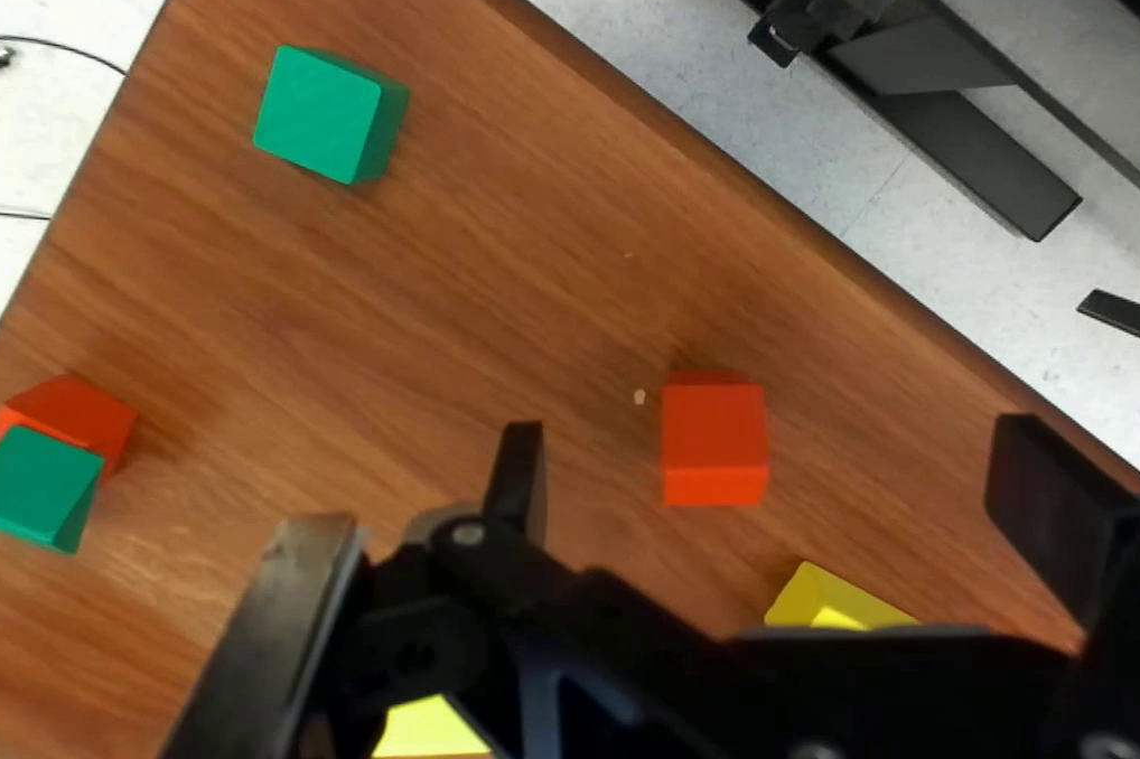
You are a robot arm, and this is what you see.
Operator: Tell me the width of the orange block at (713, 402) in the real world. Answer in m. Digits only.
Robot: 0.030
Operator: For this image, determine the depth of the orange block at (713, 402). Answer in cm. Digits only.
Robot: 24.4
